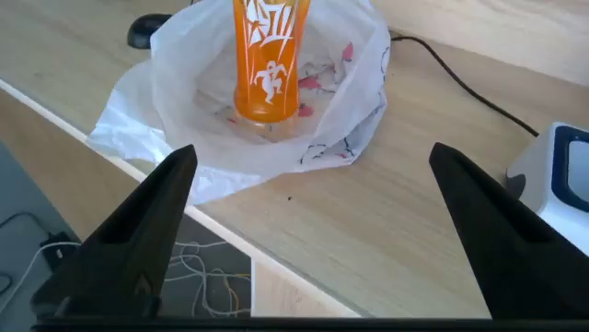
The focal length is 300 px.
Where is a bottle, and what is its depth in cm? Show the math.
Pixel: (267, 55)
Opposite edges: (236, 61), (297, 61)
Apparent size = 297 - 236 = 61 px
True size ≈ 5.5 cm
Distance from the camera = focal length * true size / apparent size = 300 * 5.5 / 61 = 27.0 cm
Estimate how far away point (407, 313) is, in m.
0.230
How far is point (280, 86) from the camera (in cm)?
28.0
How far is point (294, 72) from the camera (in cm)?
28.3
